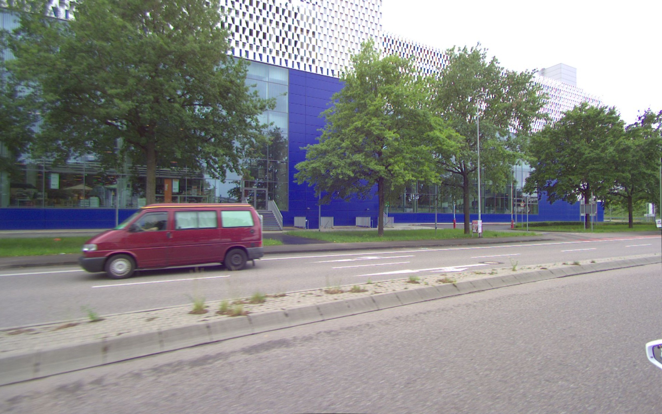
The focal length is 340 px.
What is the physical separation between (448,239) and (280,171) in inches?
1216

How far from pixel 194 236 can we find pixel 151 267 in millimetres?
1312

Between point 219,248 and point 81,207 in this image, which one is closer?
point 219,248

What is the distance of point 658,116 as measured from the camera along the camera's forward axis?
42.1 m

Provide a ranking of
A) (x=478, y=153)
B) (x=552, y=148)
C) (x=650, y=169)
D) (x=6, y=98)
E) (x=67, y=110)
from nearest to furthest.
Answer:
(x=6, y=98)
(x=67, y=110)
(x=478, y=153)
(x=650, y=169)
(x=552, y=148)

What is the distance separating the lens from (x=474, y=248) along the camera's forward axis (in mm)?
15653

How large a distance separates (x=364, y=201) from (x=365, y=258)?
30337 mm

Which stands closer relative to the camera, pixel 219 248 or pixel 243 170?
pixel 219 248

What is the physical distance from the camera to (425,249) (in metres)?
15.4

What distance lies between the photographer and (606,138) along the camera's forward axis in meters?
37.5

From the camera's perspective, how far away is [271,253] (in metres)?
10.5

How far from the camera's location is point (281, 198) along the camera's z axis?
45787 millimetres

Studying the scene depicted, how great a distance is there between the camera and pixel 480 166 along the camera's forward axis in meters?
30.5

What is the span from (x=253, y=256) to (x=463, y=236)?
17.3 meters

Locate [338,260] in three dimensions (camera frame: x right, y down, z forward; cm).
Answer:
(16, 164, 1130)

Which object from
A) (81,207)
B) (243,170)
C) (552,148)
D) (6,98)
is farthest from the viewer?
(552,148)

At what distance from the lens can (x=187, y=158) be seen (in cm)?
1965

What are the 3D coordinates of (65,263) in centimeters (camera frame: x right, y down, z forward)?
(-902, 173, 1142)

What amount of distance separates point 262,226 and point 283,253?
3648mm

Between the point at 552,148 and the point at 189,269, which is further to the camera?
the point at 552,148

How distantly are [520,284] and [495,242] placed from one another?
13.7 metres

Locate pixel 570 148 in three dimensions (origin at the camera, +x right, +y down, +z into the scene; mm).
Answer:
(27647, -6883, 39588)

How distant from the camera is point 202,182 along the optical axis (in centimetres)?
4566
